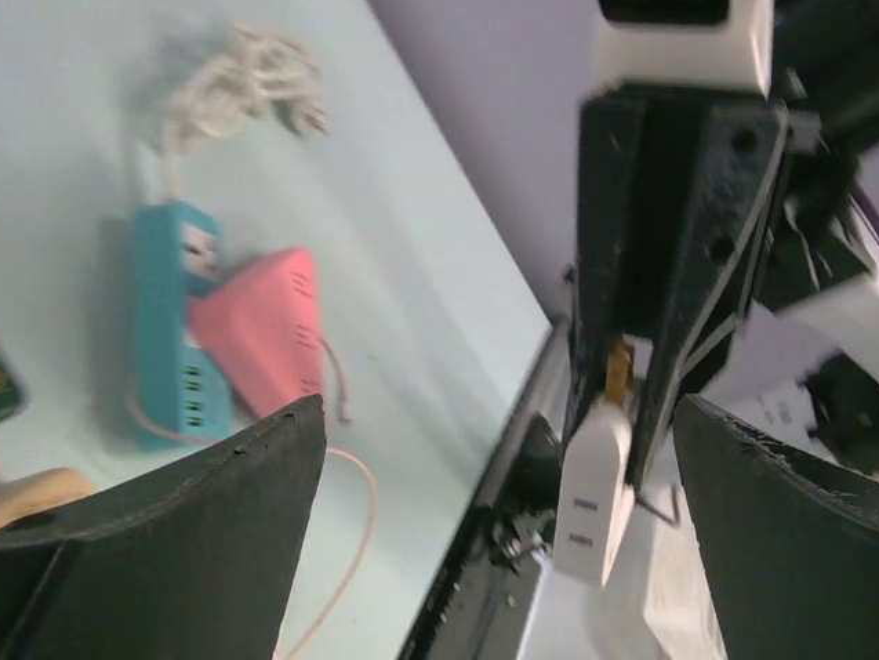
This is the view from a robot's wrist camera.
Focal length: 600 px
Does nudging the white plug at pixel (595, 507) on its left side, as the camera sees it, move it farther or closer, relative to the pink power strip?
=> Farther
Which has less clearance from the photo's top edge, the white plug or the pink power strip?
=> The pink power strip
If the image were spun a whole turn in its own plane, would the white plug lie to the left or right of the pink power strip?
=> Right
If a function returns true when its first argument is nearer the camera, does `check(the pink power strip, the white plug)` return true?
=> No
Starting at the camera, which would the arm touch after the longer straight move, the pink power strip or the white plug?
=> The pink power strip
